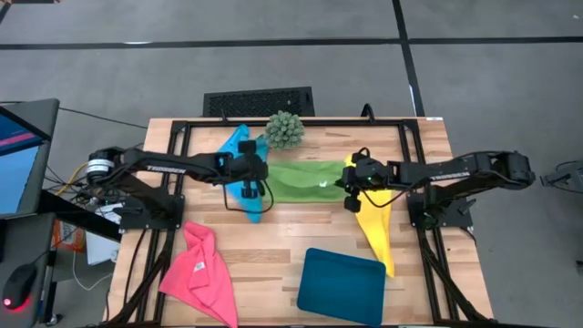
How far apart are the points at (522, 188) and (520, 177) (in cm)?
3.9
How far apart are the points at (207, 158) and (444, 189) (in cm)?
69.7
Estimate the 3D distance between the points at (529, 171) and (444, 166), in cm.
17.9
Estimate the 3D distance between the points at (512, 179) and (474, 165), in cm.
8.7
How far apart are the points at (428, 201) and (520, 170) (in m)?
0.27
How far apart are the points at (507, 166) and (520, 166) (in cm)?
2.5
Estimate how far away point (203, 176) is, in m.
0.76
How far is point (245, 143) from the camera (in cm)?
90.8
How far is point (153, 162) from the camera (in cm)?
69.3
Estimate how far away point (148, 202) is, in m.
0.88
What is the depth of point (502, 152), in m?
0.70
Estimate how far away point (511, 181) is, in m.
0.67
